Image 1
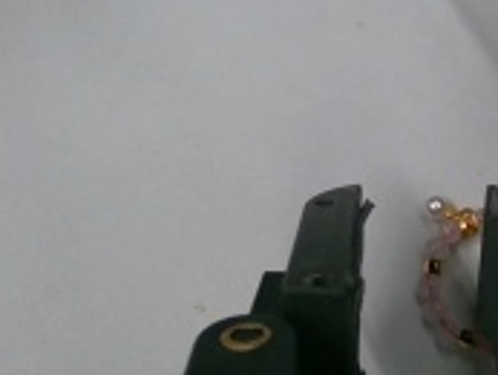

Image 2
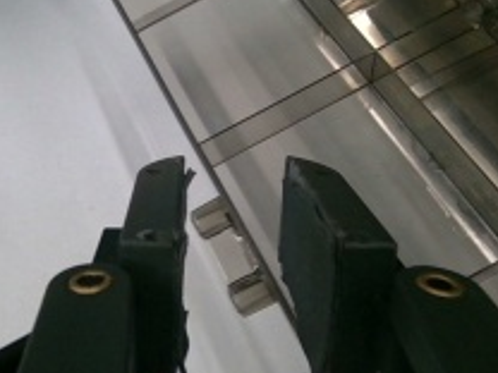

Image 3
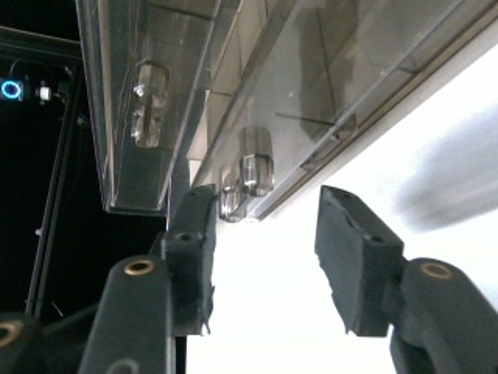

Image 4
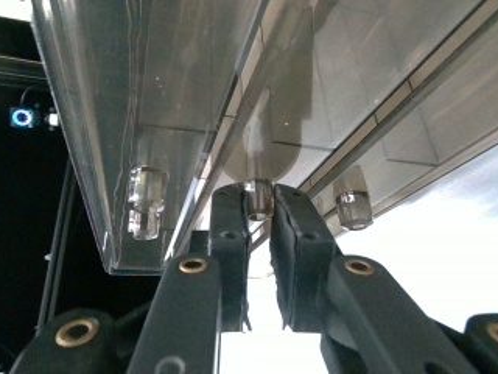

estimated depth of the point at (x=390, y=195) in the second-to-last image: 12 cm.
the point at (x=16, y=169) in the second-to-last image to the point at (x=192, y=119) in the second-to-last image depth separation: 95 cm.
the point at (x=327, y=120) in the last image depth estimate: 8 cm.
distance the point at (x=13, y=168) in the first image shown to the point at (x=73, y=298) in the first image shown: 4 cm.
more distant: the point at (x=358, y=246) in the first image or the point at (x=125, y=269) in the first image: The point at (x=125, y=269) in the first image.
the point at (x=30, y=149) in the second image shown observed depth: 22 cm.
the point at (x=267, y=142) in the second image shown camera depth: 22 cm.
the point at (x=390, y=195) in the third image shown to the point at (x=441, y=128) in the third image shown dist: 3 cm.
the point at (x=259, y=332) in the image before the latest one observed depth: 23 cm.
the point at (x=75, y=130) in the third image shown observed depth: 120 cm.
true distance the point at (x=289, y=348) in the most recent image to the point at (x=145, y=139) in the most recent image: 16 cm.
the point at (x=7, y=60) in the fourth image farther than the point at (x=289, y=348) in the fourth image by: 101 cm.
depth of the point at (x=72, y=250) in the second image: 20 cm.
